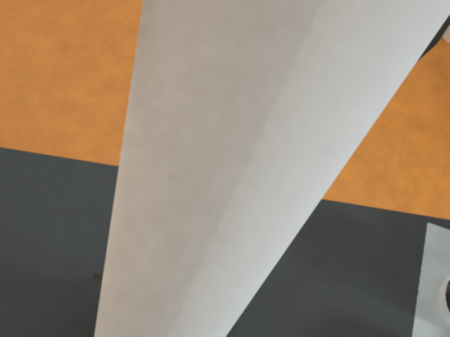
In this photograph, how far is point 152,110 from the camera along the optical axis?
182 mm

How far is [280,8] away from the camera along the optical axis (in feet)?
0.42

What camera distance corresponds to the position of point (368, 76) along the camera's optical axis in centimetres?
14.6

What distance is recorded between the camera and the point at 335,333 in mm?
601

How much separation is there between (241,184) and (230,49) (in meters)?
0.05

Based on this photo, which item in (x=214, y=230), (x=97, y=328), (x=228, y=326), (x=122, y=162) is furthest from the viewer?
(x=97, y=328)

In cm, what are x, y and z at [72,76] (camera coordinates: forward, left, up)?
(174.6, 42.1, 25.3)

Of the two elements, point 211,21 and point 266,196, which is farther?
point 266,196

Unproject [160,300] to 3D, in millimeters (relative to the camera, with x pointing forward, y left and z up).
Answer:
(269, 27, -56)

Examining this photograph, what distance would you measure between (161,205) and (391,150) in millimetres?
1704

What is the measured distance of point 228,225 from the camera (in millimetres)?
204

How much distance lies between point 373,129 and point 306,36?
1.78m

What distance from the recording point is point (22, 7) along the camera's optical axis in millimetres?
1812

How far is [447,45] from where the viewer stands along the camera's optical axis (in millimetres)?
2047

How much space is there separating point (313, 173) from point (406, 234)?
50.6cm

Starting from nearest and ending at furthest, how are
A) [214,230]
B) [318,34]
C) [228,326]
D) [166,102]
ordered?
1. [318,34]
2. [166,102]
3. [214,230]
4. [228,326]

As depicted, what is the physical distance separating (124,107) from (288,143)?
160.4cm

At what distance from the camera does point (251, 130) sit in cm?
16.2

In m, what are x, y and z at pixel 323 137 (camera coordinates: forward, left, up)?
(0.165, -0.026, 0.008)

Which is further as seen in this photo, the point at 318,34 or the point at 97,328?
the point at 97,328

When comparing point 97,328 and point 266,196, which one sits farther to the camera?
point 97,328

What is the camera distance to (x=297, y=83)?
0.15m

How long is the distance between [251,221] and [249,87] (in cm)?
6.4
